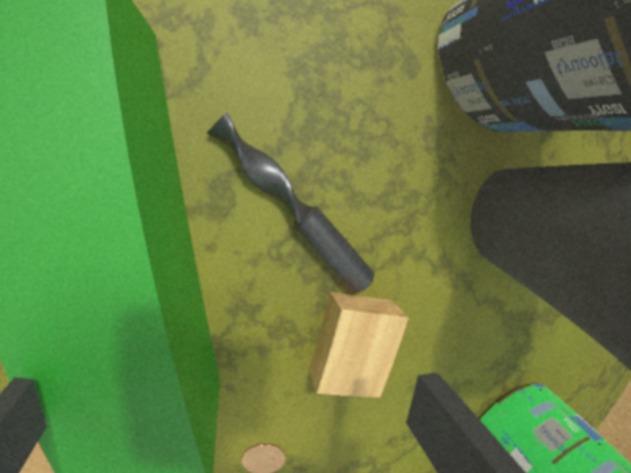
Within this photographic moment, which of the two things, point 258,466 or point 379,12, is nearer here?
point 379,12

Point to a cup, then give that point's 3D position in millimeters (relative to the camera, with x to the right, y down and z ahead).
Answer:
(611, 249), at (85, 4, 87)

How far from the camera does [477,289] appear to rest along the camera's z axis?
184 mm

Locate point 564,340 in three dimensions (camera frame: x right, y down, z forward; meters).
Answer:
(0.165, 0.064, 0.210)

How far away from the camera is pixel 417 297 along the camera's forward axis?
17.8cm

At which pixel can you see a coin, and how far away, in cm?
[263, 458], 18.0 cm

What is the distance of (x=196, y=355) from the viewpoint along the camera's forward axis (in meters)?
0.119

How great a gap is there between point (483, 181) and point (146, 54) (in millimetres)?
154

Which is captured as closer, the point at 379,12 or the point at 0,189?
the point at 0,189

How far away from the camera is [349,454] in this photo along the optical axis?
19.2 centimetres

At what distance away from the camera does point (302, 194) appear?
0.514 ft

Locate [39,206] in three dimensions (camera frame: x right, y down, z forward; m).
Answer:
(-0.064, -0.007, 0.073)

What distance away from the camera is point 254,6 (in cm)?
13.7

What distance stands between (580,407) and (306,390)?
232 millimetres

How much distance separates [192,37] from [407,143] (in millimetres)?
101

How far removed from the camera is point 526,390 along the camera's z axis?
0.199 meters

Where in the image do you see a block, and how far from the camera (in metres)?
(356, 345), 0.153 metres

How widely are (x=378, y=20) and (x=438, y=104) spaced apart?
0.147 feet

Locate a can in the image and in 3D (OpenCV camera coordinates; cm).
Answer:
(571, 54), at (7.6, -4.9, 8.5)

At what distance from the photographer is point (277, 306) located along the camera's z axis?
164 mm
